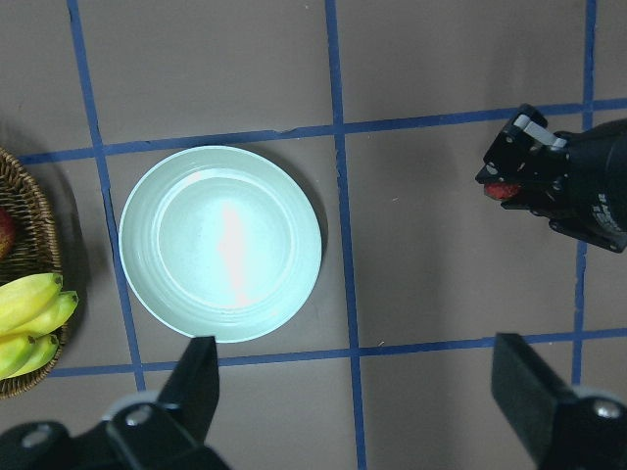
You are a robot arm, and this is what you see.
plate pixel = (221, 324)
